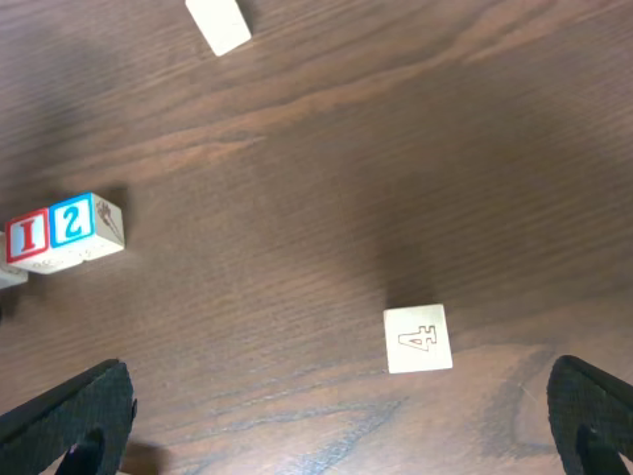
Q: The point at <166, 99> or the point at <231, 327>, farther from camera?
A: the point at <166, 99>
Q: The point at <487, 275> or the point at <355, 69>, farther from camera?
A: the point at <355, 69>
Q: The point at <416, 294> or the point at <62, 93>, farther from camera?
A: the point at <62, 93>
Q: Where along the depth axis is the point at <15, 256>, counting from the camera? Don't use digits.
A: twenty-six centimetres
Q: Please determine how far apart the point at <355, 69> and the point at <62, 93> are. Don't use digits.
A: twenty-three centimetres
